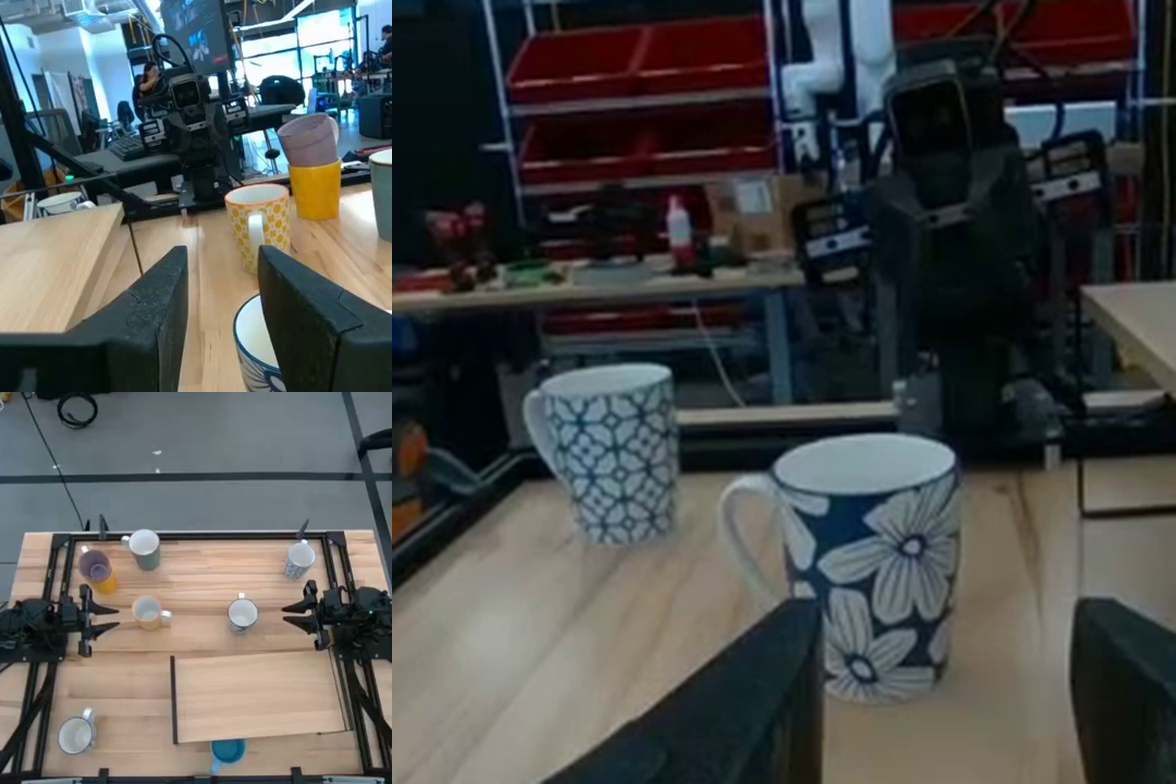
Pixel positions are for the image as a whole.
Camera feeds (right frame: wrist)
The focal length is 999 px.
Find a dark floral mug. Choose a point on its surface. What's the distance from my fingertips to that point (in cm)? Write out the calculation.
Where the fingertips would meet: at (968, 656), depth ≈ 11.0 cm
Dark floral mug: at (870, 557), depth ≈ 42.1 cm
Ahead = object depth - fingertip depth = 42.1 - 11.0 = 31.1 cm
Right of the fingertips ≈ -1.3 cm
Down from the fingertips ≈ 1.3 cm
Straight-line distance = √(ahead² + right² + down²) = √(31.1² + (-1.3)² + 1.3²) = 31.2 cm
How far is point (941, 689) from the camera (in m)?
0.464
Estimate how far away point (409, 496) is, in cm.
205.8
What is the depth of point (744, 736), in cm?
7.3
